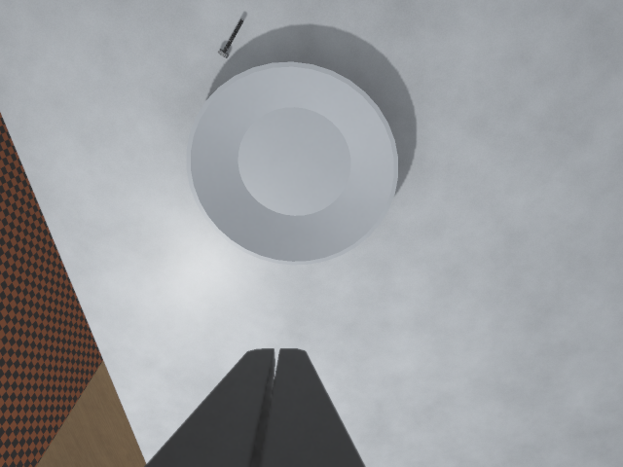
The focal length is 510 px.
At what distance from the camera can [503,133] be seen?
0.355 metres

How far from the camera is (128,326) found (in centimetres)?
44.4

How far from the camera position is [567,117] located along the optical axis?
0.347 meters

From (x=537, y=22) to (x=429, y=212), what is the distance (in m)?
0.147

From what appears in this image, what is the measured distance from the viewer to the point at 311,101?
1.130 feet

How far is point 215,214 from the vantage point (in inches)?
14.61

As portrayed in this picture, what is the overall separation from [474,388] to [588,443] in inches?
5.42

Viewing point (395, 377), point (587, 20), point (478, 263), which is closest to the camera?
point (587, 20)

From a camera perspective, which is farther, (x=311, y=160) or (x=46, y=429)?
(x=46, y=429)

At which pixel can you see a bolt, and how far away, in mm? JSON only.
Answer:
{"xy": [231, 40], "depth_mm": 333}

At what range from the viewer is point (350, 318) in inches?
16.93

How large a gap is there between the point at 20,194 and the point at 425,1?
81.5cm

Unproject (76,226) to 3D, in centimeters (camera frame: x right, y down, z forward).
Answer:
(-18.3, -0.6, 40.3)

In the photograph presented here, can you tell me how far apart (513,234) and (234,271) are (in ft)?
0.737

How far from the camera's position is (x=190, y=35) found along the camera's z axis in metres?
0.337

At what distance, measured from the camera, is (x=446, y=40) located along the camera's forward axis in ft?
1.082

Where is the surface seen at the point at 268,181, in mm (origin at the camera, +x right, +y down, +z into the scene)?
(-32, -38, 375)

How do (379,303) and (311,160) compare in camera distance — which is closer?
(311,160)
